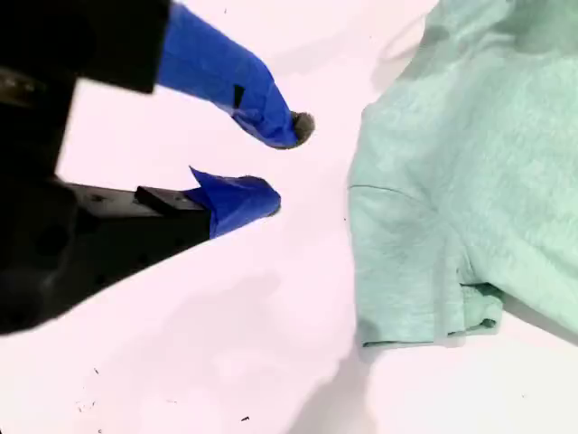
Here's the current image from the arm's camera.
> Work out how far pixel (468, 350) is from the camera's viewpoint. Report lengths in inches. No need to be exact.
5 inches
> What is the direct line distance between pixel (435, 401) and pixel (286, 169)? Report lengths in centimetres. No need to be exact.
14 centimetres
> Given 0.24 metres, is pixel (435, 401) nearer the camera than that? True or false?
True
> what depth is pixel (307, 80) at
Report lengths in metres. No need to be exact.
0.24 metres
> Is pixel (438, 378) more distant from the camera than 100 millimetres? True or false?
True
